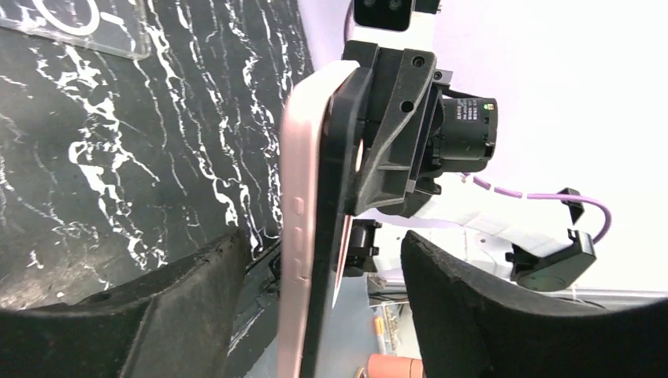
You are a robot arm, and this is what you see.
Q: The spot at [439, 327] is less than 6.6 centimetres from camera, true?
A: Nope.
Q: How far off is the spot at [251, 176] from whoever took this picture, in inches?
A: 20.4 inches.
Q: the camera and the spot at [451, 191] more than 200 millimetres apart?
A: Yep.
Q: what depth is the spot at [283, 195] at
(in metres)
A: 0.114 metres.
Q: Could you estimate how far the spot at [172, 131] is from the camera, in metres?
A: 0.399 metres.
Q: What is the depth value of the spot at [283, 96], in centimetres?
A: 62.1 centimetres.
